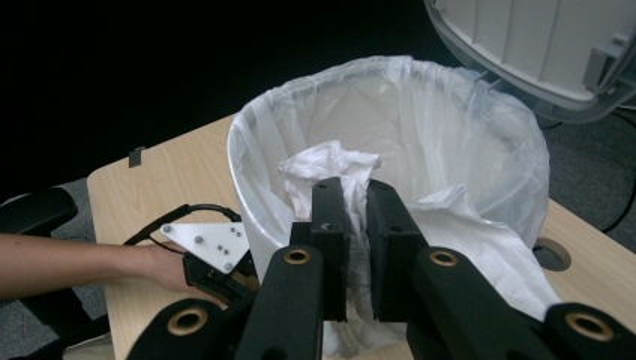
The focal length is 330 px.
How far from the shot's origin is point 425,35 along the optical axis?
5.582 ft

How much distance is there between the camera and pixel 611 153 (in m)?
1.444

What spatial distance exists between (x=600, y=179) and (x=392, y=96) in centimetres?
151.7

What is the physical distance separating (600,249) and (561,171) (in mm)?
1202

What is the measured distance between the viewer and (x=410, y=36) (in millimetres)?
1736

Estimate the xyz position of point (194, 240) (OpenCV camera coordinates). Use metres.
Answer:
(-0.110, 0.054, 0.289)

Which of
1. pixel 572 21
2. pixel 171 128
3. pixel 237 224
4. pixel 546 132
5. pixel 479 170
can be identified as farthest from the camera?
pixel 546 132

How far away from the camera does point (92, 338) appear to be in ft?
1.710

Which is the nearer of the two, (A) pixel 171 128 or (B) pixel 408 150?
(B) pixel 408 150

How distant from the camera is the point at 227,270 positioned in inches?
11.61

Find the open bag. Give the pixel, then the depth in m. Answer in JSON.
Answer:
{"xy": [450, 128], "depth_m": 0.288}

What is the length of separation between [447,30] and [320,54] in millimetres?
1300

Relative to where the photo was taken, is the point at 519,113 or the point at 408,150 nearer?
the point at 519,113

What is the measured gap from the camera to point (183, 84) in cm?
124.9

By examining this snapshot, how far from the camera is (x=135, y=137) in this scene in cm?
127.9

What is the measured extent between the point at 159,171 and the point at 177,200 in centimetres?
8.8

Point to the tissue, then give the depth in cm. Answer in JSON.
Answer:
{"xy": [330, 162], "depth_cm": 11.2}

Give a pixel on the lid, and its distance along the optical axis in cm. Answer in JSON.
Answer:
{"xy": [540, 45], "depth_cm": 20.3}

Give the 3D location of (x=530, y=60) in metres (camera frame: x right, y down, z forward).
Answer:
(0.143, -0.080, 0.218)

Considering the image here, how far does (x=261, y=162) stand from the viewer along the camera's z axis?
10.59 inches
